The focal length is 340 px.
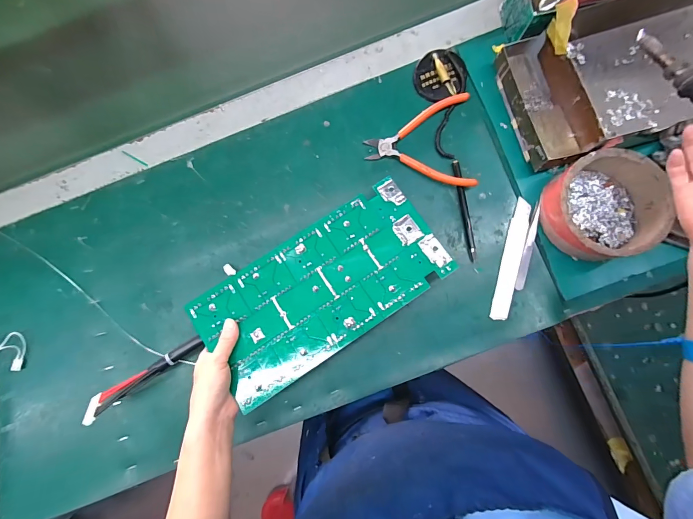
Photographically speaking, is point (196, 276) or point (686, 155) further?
point (196, 276)

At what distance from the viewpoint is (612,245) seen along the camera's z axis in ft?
1.38

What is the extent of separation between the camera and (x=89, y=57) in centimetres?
50.8

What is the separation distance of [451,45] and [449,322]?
1.235 feet

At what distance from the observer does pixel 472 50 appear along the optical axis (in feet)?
1.51

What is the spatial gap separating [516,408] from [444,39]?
1127 mm

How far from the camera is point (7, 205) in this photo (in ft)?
1.58

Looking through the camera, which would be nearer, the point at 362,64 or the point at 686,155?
the point at 686,155

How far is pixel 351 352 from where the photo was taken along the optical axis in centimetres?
43.8

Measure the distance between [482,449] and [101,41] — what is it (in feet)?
2.30

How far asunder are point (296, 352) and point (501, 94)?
42.0 centimetres

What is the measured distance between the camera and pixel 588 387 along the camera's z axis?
96.2 cm

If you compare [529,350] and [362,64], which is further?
[529,350]

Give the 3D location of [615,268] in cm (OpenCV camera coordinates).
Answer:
(33.2, 1.1, 41.9)

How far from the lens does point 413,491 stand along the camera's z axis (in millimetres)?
195

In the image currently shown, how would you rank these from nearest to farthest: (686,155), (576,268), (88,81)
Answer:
1. (686,155)
2. (576,268)
3. (88,81)

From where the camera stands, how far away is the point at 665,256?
0.41 m

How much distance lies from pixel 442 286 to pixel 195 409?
1.020 feet

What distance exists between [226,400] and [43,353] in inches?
11.75

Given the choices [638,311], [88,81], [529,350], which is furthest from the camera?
[529,350]

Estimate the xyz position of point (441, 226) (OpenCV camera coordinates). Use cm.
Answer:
(12.5, -4.3, 44.5)

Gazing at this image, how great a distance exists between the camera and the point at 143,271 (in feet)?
1.50

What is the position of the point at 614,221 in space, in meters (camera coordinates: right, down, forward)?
(0.332, -0.047, 0.421)
